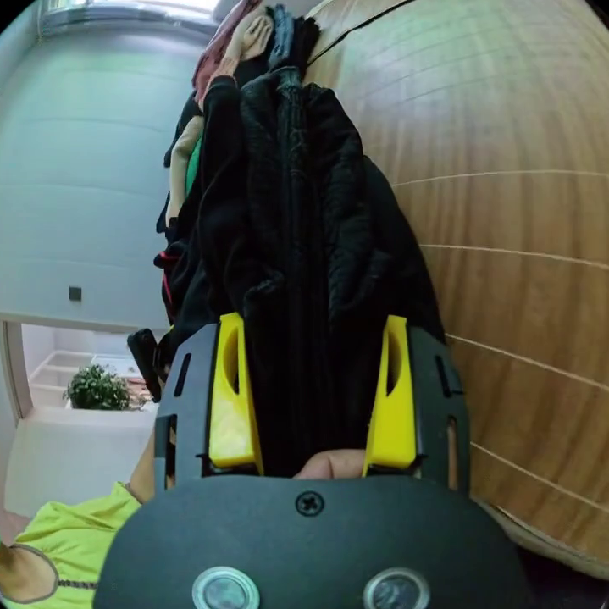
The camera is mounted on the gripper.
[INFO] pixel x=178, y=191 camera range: 69.1 centimetres
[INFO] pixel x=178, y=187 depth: 69.0 centimetres
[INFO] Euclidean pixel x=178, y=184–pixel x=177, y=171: 4.8 centimetres
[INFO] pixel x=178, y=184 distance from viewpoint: 69.6 centimetres
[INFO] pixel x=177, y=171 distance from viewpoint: 68.7 centimetres
